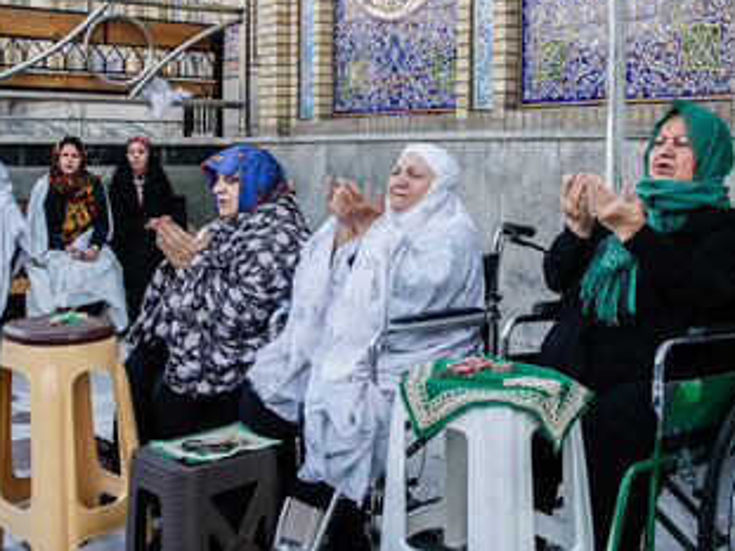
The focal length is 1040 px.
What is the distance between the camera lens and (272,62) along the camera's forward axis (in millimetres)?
8321

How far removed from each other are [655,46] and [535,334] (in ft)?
5.92

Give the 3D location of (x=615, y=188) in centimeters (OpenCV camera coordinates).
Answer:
(95, -33, 393)

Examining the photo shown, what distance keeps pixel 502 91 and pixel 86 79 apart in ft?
11.6

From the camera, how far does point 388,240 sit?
126 inches

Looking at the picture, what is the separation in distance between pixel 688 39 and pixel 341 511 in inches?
124

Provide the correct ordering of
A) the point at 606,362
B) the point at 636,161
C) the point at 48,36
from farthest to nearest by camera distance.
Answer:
1. the point at 48,36
2. the point at 636,161
3. the point at 606,362

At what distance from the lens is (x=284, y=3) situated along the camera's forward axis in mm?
8254

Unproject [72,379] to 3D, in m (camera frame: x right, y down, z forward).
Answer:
(-0.88, 0.31, 3.19)

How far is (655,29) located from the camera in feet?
17.0

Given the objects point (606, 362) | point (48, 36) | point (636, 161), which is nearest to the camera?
point (606, 362)

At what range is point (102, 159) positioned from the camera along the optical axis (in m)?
7.75

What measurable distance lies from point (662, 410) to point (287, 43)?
625cm

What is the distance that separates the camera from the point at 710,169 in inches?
114

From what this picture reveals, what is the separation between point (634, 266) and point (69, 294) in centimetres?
472

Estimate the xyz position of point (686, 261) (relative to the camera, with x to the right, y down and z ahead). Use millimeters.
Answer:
(851, -38, 2731)

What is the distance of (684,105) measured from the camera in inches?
116

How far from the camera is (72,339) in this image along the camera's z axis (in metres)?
3.21

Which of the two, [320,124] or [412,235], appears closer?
[412,235]

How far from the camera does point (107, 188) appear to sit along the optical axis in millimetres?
7503

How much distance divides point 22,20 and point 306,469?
5.90 meters

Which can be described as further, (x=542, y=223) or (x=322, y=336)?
(x=542, y=223)

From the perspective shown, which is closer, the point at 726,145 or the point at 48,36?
the point at 726,145
